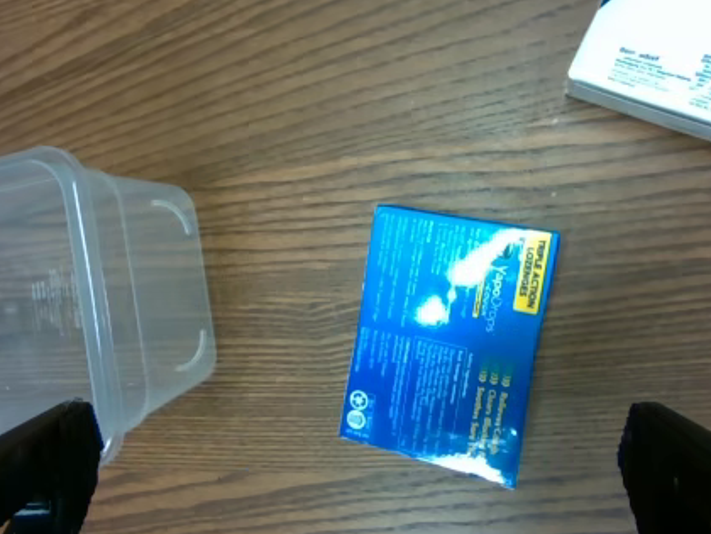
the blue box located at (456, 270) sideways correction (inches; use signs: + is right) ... 2
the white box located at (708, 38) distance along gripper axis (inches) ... 6
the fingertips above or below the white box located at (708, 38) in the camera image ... below
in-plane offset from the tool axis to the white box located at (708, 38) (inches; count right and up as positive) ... [5, 2]
